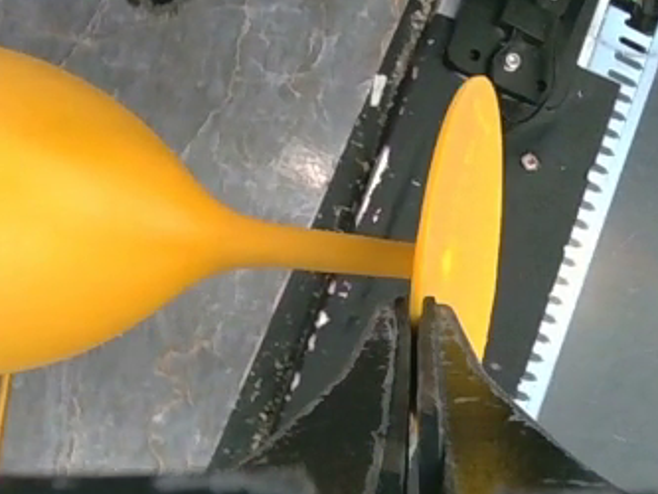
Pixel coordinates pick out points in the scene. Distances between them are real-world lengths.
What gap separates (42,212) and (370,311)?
282 millimetres

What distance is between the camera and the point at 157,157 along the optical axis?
0.616ft

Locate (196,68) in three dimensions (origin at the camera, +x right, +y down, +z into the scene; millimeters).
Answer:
(-65, -90, 436)

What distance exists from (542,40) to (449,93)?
0.190 feet

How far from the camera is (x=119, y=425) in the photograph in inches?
16.70

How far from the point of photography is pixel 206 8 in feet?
1.44

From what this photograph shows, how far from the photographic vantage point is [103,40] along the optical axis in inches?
16.96

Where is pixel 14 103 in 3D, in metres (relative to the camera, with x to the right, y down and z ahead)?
(-0.063, -0.029, 0.179)

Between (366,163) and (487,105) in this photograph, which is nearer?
(487,105)

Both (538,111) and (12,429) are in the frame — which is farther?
(538,111)

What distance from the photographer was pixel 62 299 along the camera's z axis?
0.586ft

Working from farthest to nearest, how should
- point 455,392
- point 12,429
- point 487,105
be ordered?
point 12,429 > point 487,105 > point 455,392

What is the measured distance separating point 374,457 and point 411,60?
15.24 inches

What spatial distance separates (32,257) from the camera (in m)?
0.17

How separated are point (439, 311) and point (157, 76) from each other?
1.067 ft

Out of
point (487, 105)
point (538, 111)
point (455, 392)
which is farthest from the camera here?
point (538, 111)

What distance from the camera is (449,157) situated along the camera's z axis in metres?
0.15

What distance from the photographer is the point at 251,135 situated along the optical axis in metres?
0.44

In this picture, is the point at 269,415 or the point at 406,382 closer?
the point at 406,382

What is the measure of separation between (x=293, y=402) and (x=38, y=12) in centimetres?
22.6

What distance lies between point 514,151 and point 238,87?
0.15 metres

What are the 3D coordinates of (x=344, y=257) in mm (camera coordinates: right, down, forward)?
(4, 2, 175)

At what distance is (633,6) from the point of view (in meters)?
0.47
